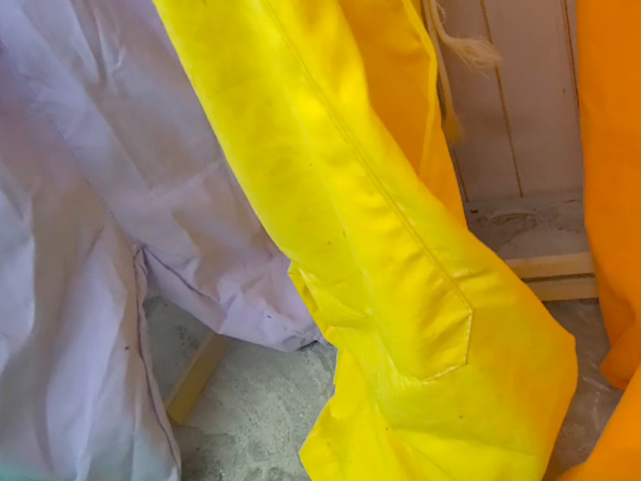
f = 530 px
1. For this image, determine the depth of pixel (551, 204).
around 21.4 inches
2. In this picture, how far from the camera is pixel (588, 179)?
around 14.4 inches
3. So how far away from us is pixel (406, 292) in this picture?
around 9.2 inches
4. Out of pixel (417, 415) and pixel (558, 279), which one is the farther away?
pixel (558, 279)
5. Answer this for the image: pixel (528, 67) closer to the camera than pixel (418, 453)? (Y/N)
N
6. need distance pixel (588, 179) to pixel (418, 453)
around 8.7 inches
